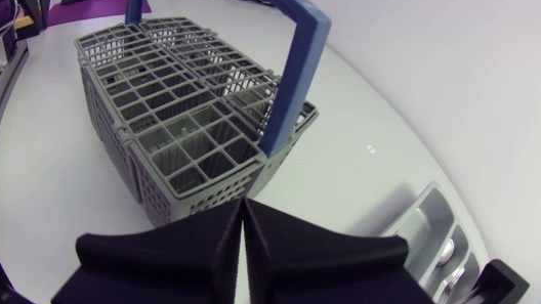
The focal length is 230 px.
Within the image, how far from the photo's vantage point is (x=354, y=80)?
621 mm

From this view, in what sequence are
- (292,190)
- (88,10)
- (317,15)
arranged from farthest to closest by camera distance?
(88,10)
(292,190)
(317,15)

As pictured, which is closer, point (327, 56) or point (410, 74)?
point (410, 74)

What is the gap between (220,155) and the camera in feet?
0.438

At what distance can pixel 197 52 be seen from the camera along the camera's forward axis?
0.200 metres

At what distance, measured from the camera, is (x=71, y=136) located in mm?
212

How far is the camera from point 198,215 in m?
0.071

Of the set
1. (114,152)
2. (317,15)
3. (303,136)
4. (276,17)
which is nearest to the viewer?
(317,15)

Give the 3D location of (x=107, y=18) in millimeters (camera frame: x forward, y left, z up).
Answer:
(419, 415, 346)

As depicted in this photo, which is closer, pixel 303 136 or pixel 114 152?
pixel 114 152

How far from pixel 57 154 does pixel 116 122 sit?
0.565ft

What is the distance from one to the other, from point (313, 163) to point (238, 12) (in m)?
0.633

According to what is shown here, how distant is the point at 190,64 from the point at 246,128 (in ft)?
0.277

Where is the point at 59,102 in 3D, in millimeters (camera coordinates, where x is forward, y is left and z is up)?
(230, 305, 69)

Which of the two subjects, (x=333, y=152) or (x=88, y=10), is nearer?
(x=333, y=152)

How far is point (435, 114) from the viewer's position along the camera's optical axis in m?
0.515

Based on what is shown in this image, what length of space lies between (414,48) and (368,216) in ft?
1.642

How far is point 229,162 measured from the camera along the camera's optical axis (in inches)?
5.22

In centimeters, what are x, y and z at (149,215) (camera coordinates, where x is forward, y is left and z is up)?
(18.7, 10.9, -6.0)

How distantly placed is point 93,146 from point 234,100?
0.194 meters

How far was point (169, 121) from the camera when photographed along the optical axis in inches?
5.26

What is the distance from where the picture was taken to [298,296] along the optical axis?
4.0 cm
